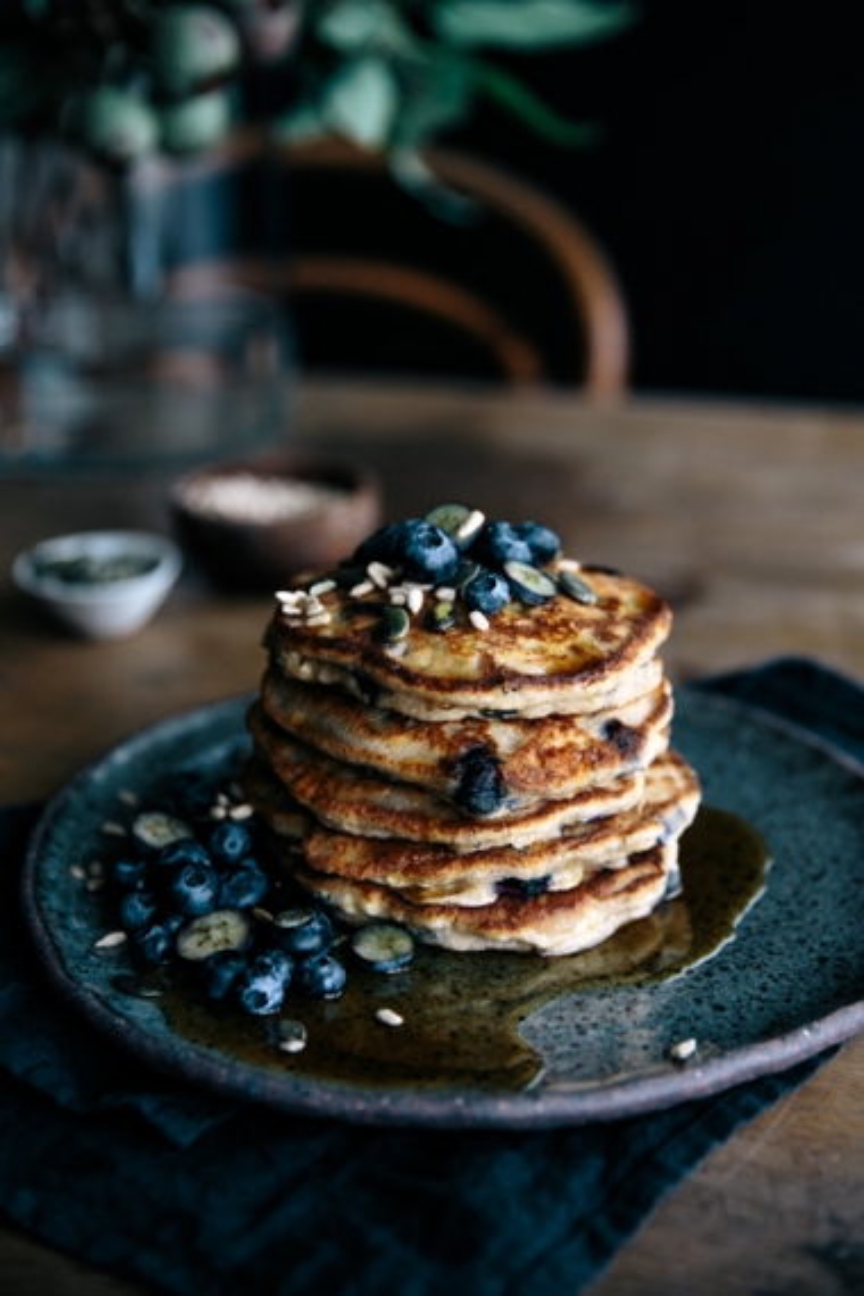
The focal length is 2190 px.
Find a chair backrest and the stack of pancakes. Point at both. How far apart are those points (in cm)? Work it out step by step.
Chair backrest: at (419, 269), depth ≈ 154.2 cm
Stack of pancakes: at (474, 762), depth ≈ 54.9 cm
Gap across the image ≈ 29.6 cm
Depth gap = 154.2 - 54.9 = 99.3 cm
Distance = √(gap across the image² + depth gap²) = √(29.6² + 99.3²) = 103.6 cm
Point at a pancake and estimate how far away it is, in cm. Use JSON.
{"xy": [508, 862], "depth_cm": 55.7}
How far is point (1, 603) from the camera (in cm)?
79.2
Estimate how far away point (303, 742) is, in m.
0.583
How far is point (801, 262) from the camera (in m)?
1.429
